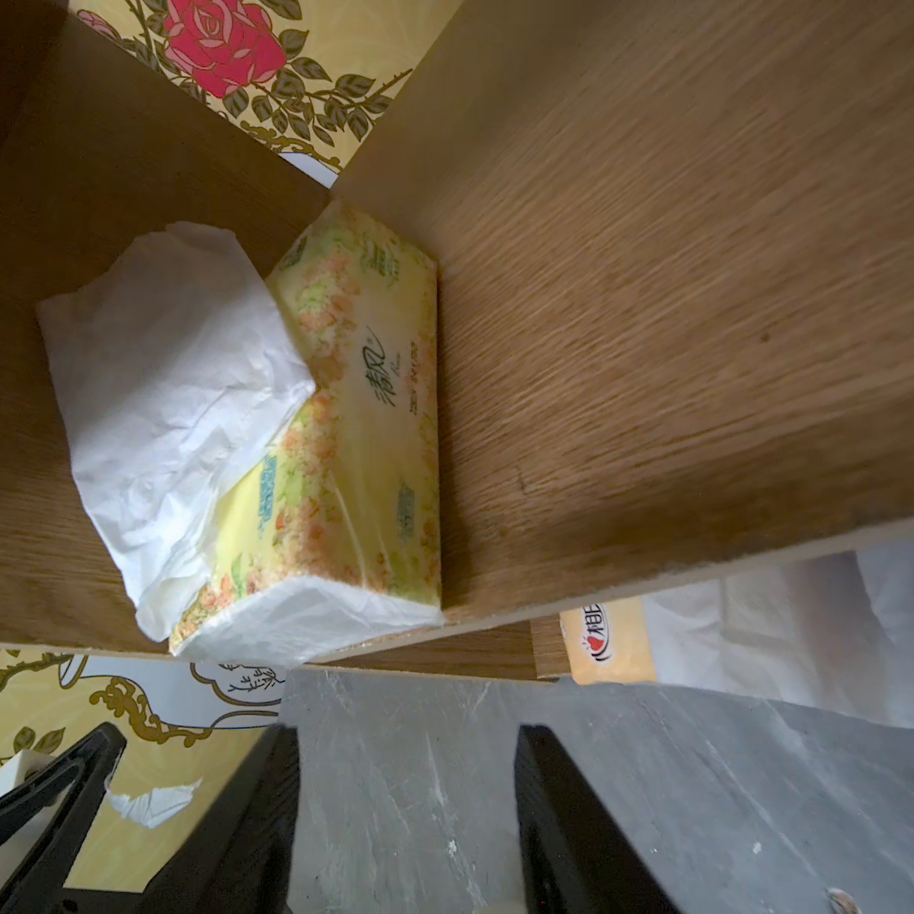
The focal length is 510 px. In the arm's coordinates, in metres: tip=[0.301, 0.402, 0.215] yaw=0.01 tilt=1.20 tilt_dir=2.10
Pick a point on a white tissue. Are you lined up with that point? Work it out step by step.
White tissue: pixel (180, 375)
Going straight down, the gripper lands at: (801, 752)
Gap right in the picture ≈ -0.060 m
Gap up in the picture ≈ 0.096 m
Picture right, in the arm's axes = (cos(yaw), sin(yaw)) = (cos(0.01), sin(0.01)) = (1.000, 0.010)
Picture up, in the arm's axes = (-sin(yaw), cos(yaw)) = (-0.010, 1.000)
Move = gap right · picture right + gap up · picture up = -0.060 · (1.000, 0.010) + 0.096 · (-0.010, 1.000) = (-0.061, 0.095) m
Target = tip + move = (0.301, 0.402) + (-0.061, 0.095) = (0.240, 0.497) m
Distance to move = √((-0.061)² + 0.095²) = 0.113 m
Lined up (within 0.02 m)? 0.113 ≥ 0.02, so no
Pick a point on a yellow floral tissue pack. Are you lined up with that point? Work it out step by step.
Yellow floral tissue pack: pixel (328, 569)
Going straight down, the gripper lands at: (801, 752)
Gap right in the picture ≈ -0.016 m
Gap up in the picture ≈ 0.034 m
Picture right, in the arm's axes = (cos(yaw), sin(yaw)) = (cos(0.01), sin(0.01)) = (1.000, 0.010)
Picture up, in the arm's axes = (-sin(yaw), cos(yaw)) = (-0.010, 1.000)
Move = gap right · picture right + gap up · picture up = -0.016 · (1.000, 0.010) + 0.034 · (-0.010, 1.000) = (-0.016, 0.034) m
Target = tip + move = (0.301, 0.402) + (-0.016, 0.034) = (0.285, 0.436) m
Distance to move = √((-0.016)² + 0.034²) = 0.038 m
Lined up (within 0.02 m)? 0.038 ≥ 0.02, so no
